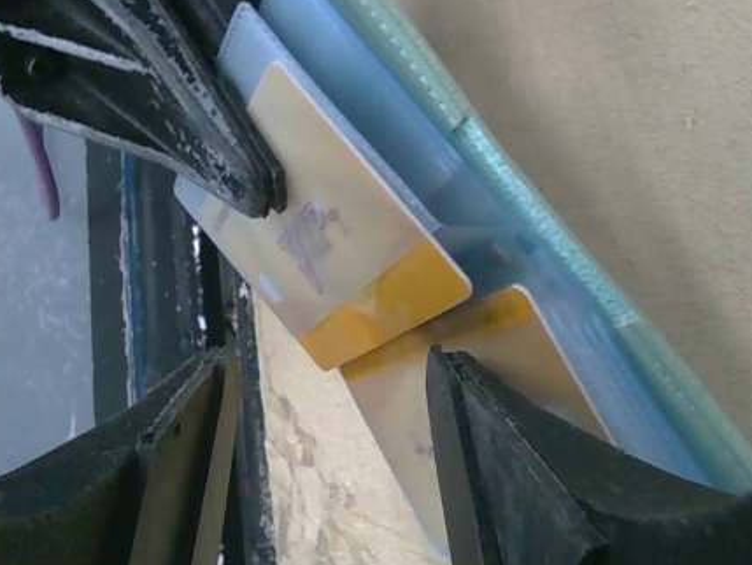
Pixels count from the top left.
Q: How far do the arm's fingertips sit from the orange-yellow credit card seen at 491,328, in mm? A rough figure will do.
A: 32
